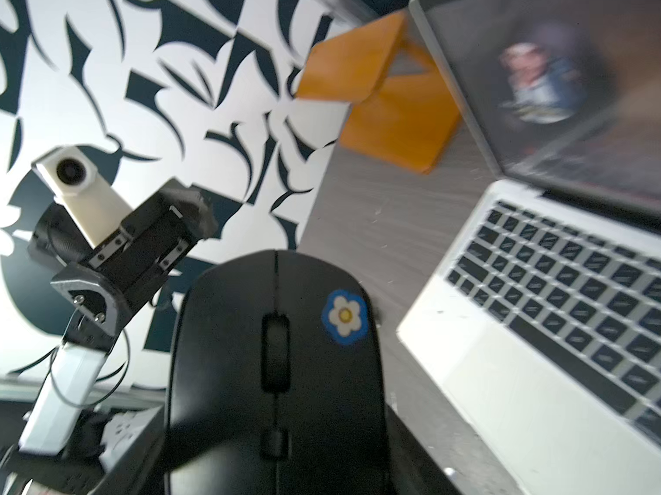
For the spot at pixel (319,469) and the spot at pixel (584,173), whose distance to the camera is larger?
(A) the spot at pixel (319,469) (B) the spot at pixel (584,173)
B

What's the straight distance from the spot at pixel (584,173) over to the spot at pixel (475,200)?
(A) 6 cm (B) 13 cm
B

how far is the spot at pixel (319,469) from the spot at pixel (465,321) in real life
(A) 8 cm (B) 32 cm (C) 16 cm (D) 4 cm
B

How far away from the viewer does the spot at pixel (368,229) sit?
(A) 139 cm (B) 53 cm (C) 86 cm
B

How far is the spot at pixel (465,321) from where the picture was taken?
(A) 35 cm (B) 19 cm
A

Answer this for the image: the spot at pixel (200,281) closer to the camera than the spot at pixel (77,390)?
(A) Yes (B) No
A

